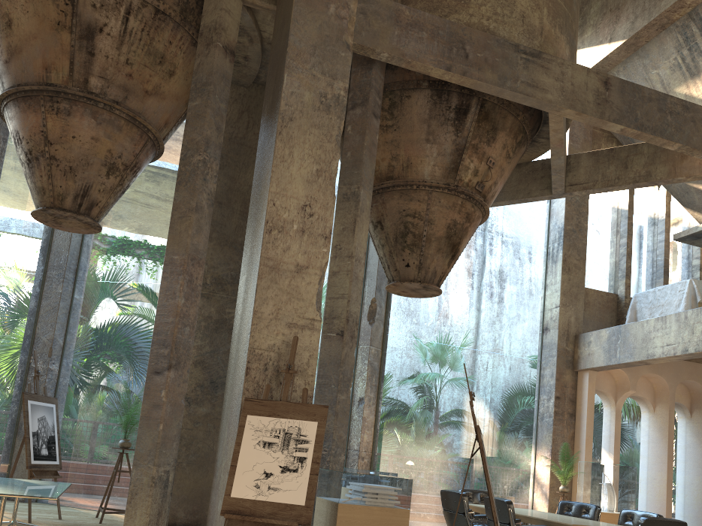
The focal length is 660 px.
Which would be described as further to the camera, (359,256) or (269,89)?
(359,256)

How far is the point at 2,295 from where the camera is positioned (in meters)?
36.3

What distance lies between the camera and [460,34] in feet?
27.1

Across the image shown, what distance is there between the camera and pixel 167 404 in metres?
6.63

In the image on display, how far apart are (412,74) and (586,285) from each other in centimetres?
5411

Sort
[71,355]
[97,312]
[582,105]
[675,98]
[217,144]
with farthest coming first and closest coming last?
[97,312]
[71,355]
[675,98]
[582,105]
[217,144]

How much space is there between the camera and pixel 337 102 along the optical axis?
648 cm

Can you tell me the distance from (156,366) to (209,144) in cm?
252

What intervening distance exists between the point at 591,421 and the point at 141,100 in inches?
375

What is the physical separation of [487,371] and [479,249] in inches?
407

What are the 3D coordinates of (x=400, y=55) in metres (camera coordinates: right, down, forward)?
(0.56, -2.32, 7.91)

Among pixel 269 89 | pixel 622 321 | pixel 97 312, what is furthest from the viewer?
pixel 97 312

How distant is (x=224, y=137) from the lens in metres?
9.81

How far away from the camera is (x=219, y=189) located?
959cm

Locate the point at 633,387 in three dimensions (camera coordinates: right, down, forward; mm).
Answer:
(5539, 2432, 12798)

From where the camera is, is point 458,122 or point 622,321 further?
point 622,321

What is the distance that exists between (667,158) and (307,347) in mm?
7059

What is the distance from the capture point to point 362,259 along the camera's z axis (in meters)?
7.90

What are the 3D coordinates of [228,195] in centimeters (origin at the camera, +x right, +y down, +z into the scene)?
(-175, -94, 961)

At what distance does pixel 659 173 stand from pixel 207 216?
6791mm

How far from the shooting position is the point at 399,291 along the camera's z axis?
32.2 feet

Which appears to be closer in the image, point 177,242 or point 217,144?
point 177,242

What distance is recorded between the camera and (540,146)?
10.8 m
